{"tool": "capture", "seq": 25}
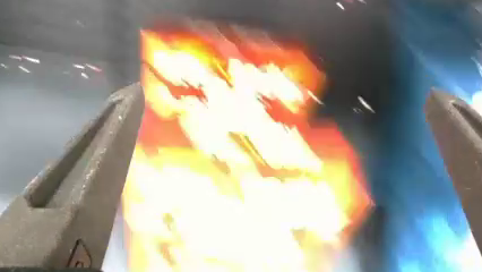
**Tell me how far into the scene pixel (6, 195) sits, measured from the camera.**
0.371 m.

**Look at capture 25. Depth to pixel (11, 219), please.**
0.076 m.

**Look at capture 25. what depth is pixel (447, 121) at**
0.104 m.

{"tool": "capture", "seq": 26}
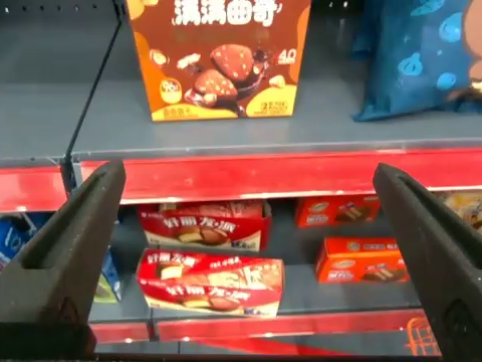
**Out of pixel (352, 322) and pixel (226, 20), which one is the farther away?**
Pixel (352, 322).

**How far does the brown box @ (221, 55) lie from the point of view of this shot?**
0.265 m.

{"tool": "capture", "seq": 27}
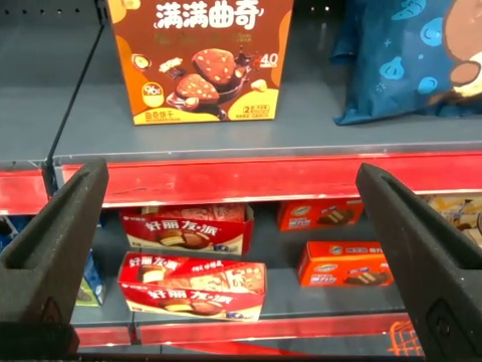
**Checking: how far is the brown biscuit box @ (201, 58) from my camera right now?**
0.264 m.

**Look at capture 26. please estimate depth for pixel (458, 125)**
0.312 m.

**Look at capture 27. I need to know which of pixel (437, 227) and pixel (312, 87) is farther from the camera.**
Pixel (312, 87).

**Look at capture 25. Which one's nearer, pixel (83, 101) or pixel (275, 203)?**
Pixel (275, 203).

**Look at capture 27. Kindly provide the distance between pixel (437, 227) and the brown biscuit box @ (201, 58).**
0.221 m.

